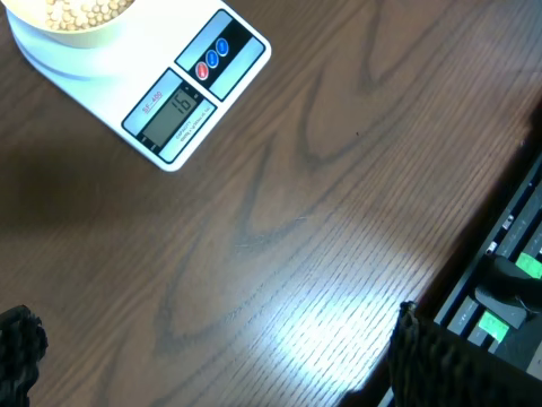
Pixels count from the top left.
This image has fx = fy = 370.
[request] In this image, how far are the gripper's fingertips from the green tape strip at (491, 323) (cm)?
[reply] About 33.9 centimeters
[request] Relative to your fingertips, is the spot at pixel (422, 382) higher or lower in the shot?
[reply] Lower
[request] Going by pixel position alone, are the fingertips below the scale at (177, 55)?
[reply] Yes
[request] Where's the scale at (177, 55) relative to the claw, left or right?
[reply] Left
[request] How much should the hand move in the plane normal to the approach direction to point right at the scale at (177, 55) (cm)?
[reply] Left by 3.7 centimeters, up by 4.7 centimeters
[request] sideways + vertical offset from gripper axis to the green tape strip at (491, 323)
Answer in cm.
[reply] Right by 24.1 centimeters, down by 16.5 centimeters
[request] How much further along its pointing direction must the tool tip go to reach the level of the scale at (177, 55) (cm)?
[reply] About 27.6 centimeters
